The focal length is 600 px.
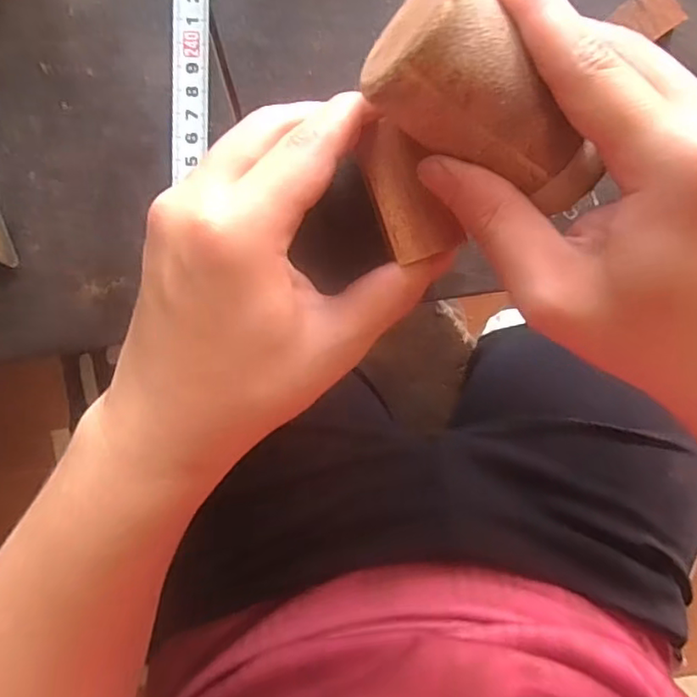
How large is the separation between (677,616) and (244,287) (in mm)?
419

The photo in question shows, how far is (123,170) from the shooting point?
262 millimetres

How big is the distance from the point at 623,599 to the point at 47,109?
448mm

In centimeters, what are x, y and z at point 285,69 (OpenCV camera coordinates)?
(-2.7, -12.3, 25.2)

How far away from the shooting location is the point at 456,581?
38.5cm

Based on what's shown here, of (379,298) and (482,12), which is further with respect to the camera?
(379,298)

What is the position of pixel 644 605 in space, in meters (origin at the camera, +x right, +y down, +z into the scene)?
(0.206, 0.174, 0.426)

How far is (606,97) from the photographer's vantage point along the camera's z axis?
150 mm

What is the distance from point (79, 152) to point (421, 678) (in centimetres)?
29.4

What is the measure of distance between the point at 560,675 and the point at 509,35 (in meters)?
0.325

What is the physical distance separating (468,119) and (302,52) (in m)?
0.118

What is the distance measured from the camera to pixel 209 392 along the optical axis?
195 millimetres

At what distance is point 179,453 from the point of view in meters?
0.205

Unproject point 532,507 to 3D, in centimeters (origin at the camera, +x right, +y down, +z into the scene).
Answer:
(13.3, 11.1, 43.9)

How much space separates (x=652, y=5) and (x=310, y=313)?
203 mm

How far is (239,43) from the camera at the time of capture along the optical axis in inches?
9.85

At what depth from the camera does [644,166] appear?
0.493 ft

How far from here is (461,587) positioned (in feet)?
1.250

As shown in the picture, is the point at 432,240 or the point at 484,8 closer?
the point at 484,8

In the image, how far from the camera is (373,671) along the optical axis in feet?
1.064

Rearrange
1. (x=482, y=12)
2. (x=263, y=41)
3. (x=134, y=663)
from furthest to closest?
(x=134, y=663) → (x=263, y=41) → (x=482, y=12)

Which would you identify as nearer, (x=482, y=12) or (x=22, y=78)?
(x=482, y=12)

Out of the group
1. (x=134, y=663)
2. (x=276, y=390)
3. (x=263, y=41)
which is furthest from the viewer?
(x=134, y=663)
